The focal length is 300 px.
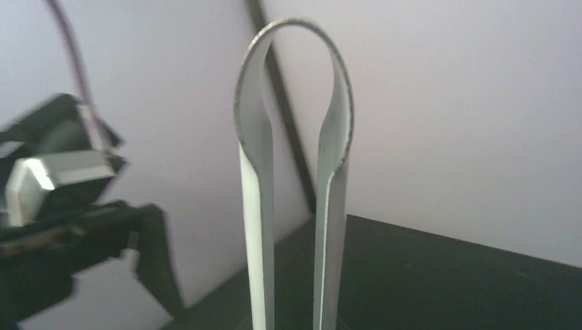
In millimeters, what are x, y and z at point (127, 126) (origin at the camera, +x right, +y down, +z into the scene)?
(-329, -82, 606)

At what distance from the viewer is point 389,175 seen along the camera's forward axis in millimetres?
682

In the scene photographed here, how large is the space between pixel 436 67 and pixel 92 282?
76.2 centimetres

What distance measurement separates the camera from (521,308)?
42.1 centimetres

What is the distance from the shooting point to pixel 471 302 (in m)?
0.45

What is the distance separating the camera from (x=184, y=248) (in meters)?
0.69

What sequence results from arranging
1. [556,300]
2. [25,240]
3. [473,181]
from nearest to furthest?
[25,240], [556,300], [473,181]

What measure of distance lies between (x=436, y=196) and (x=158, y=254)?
1.825 ft

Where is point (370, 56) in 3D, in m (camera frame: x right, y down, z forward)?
(0.167, -0.219, 0.594)

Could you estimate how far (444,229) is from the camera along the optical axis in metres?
0.63

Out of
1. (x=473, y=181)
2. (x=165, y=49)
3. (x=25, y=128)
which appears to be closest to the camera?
(x=25, y=128)

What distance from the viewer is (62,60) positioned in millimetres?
536

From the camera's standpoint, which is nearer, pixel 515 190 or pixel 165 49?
pixel 515 190

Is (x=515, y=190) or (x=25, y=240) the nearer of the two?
(x=25, y=240)

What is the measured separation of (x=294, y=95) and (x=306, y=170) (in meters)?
0.22

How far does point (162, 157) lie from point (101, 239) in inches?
18.05

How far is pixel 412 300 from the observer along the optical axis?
488 mm

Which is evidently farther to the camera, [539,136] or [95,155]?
[539,136]

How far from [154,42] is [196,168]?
286 millimetres

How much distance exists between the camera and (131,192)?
0.62 metres

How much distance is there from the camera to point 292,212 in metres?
0.89

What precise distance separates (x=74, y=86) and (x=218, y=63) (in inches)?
11.96

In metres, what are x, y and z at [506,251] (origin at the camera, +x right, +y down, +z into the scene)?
(0.393, 0.153, 0.527)
